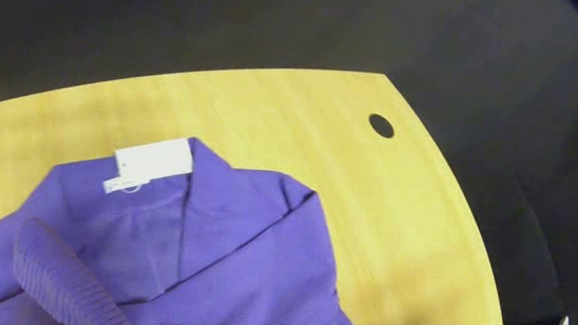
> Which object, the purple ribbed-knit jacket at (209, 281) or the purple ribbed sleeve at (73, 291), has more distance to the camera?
The purple ribbed-knit jacket is the farther one.
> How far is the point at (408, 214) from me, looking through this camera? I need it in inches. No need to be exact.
21 inches or so.
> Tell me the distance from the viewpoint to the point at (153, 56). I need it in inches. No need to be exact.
About 17 inches.
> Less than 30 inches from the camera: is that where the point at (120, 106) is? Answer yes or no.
yes
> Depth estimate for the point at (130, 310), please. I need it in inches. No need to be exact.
I'd say 11 inches.
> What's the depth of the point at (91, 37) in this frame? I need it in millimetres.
Around 336 millimetres.
